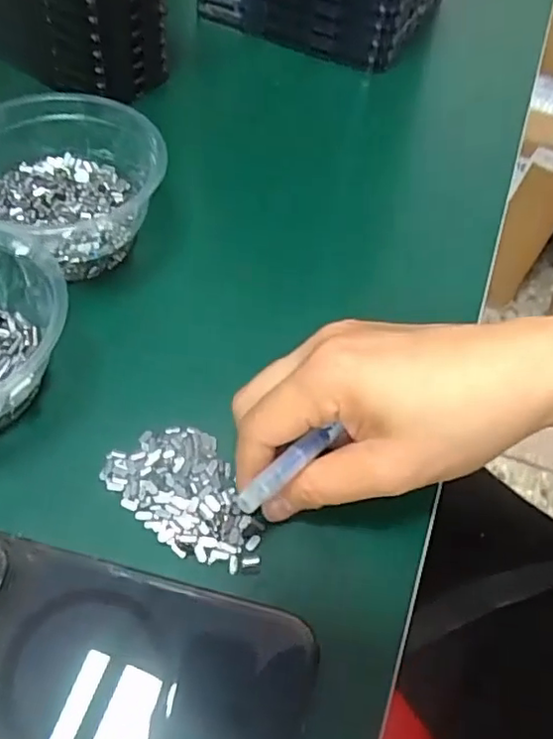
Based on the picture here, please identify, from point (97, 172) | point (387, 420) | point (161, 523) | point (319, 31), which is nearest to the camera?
point (387, 420)

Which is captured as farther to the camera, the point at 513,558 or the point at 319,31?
the point at 319,31

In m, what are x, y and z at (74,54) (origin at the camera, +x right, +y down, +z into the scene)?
(-0.134, -0.206, 0.418)

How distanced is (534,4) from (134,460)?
0.796 meters

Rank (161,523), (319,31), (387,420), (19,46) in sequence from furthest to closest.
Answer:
(319,31), (19,46), (161,523), (387,420)

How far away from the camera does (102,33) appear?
0.400 meters

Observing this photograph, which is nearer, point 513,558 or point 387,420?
point 387,420

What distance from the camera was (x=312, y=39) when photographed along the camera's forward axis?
497mm

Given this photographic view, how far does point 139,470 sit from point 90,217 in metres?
0.153

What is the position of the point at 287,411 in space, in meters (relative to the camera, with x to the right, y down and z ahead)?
(0.004, 0.017, 0.235)

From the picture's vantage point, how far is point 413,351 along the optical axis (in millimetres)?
235

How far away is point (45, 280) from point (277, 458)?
152 mm

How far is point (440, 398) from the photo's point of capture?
0.740ft

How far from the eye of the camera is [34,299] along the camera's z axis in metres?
0.303

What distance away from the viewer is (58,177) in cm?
36.5

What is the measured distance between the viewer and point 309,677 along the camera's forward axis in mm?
214

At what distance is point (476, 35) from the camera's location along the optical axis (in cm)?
80.7

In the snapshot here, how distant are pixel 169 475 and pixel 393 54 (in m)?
0.382

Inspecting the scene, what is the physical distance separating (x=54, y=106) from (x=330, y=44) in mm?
237

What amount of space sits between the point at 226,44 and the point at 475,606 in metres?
0.465

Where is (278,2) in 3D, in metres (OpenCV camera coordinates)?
(0.000, -0.272, 0.489)

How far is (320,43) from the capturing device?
49.7 centimetres

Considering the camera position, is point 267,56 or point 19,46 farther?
point 267,56
